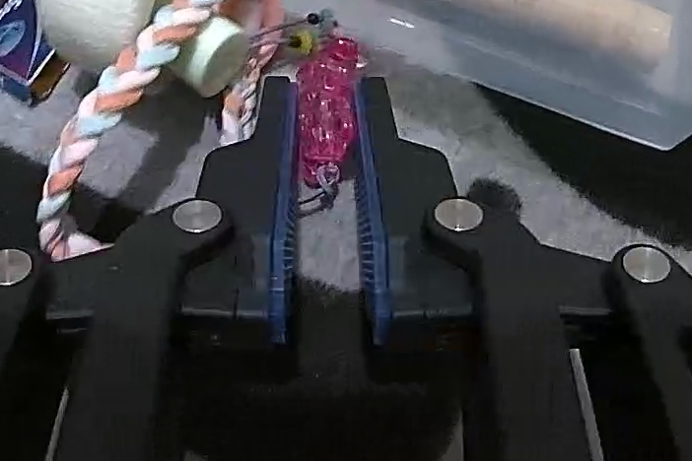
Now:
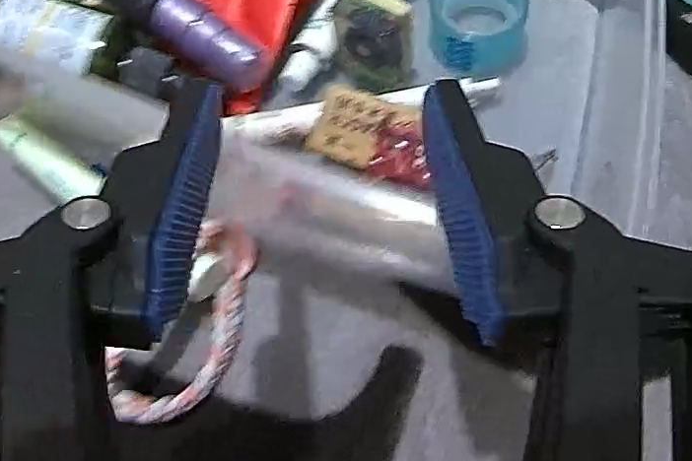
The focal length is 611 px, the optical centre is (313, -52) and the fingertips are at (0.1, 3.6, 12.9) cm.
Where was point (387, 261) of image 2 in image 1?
[481, 51]
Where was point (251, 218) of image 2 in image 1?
out of view
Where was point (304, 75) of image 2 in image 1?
out of view
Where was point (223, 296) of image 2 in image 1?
[236, 91]
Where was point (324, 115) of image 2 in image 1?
out of view
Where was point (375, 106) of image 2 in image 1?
out of view
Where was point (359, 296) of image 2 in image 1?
[434, 110]
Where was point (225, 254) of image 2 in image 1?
[246, 25]
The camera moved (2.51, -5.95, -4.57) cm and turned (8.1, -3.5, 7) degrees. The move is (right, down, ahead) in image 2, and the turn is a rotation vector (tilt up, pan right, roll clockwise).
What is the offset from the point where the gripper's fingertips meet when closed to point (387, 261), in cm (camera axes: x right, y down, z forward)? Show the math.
Match in image 1: (481, 51)
Lens distortion: large, but it has little effect on this depth
Without the rotation = (481, 51) rotated by (-8.1, 3.5, -7) degrees = (546, 120)
Disparity in x = 546 − 387 = 159 px
Pixels from centre = 546 − 313 = 233 px
Depth = (focal length × move right − pixels from centre × move ahead) / disparity = (611 × 2.51 − 233 × (-4.57)) / 159 = (1533.61 − (-1064.81)) / 159 = 2598.42 / 159 = 16.3 cm
Right of the camera ≈ 2.2 cm
Down from the camera ≈ 9.3 cm
Offset = (right, down, depth) − fingertips = (2.2, 9.3, 16.3) − (0.1, 3.6, 12.9) = (2.1, 5.7, 3.4) cm
Would the fingertips close on that exact spot? no
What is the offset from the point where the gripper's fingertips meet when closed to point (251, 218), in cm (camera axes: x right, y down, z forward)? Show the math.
Match in image 1: out of view, so can't triangulate
Depth ≈ 17.5 cm
Right of the camera ≈ -1.9 cm
Down from the camera ≈ 8.3 cm
Offset = (right, down, depth) − fingertips = (-1.9, 8.3, 17.5) − (0.1, 3.6, 12.9) = (-2.0, 4.7, 4.6) cm
Would the fingertips close on that exact spot? no
